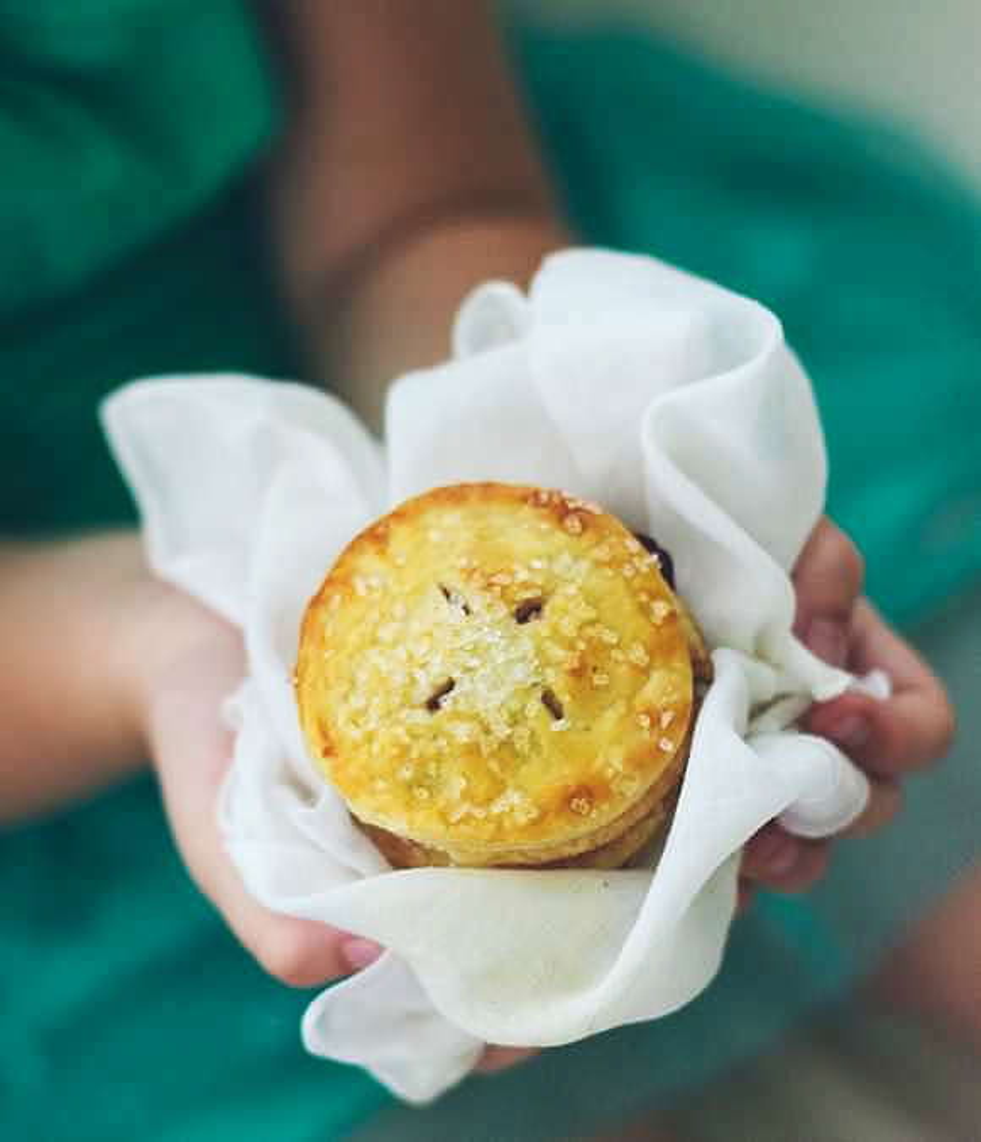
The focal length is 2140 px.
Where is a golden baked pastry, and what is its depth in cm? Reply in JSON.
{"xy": [499, 680], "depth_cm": 38.9}
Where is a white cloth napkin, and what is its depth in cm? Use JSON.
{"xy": [611, 440], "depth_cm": 43.7}
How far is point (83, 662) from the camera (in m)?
0.539
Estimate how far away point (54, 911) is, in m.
0.556
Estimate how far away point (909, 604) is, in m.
0.579
